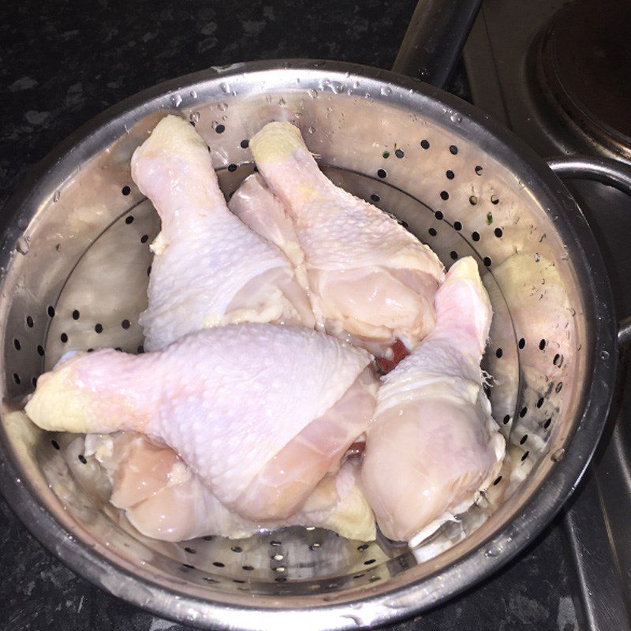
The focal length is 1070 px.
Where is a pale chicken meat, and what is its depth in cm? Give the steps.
Position in the image: (227, 408)
Edge pixels: (35, 392), (369, 418)
Size in the image = sqrt((369 - 35)^2 + (418 - 392)^2) = 335 px
Actual size ≈ 13.0 cm
Depth = focal length * actual size / size in the image = 1070 * 13.0 / 335 = 41.5 cm
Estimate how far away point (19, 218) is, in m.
0.43
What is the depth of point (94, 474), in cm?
43.5
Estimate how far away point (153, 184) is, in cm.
45.8
